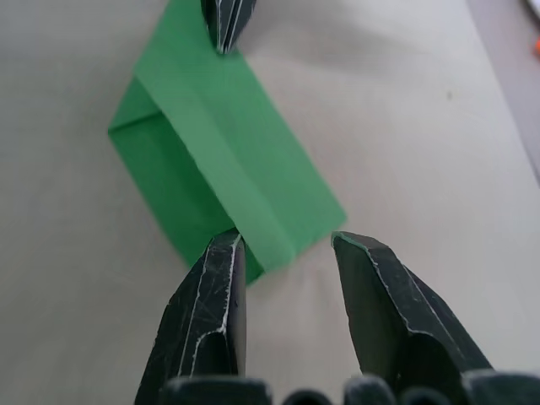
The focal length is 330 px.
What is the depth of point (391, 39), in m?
0.21
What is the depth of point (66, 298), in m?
0.09
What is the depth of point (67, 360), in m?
0.09
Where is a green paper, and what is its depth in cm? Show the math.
Location: (216, 164)
Endpoints: (143, 52), (283, 265)
Span in pixels = sqrt((283 - 143)^2 + (265 - 52)^2) = 255 px
Actual span ≈ 9.7 cm
Distance = focal length * actual span / span in pixels = 330 * 9.7 / 255 = 12.6 cm
